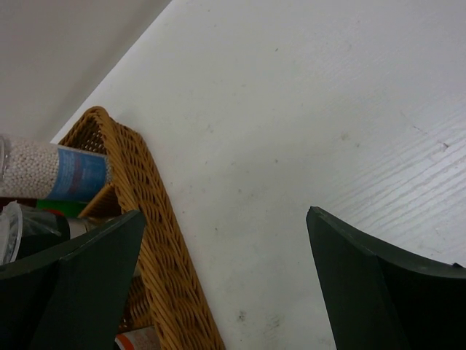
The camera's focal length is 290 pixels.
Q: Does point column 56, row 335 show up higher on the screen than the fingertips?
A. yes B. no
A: B
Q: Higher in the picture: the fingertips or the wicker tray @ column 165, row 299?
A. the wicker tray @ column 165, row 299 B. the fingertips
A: B
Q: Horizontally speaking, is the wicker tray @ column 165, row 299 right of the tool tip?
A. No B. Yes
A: A
